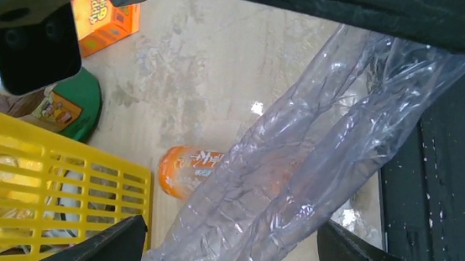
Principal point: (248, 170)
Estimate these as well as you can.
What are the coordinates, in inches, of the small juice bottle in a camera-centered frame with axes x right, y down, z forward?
(-2.7, -0.2, 14.3)
